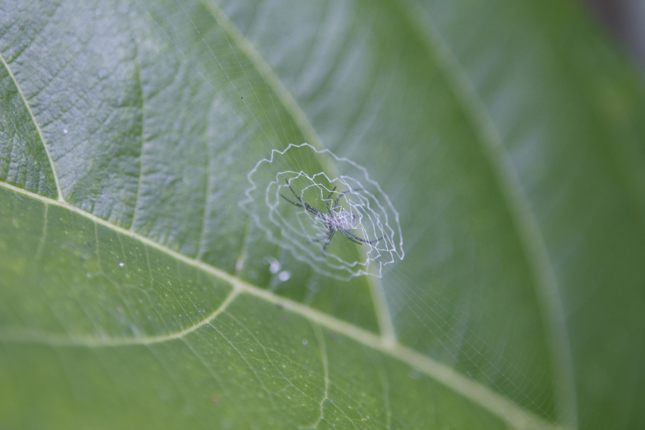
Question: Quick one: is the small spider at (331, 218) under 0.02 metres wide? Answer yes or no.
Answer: Yes

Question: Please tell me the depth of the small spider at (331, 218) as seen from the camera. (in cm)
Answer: 6.6 centimetres

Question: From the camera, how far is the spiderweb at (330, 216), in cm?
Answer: 6.6 centimetres

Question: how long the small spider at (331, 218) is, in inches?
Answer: 0.5 inches

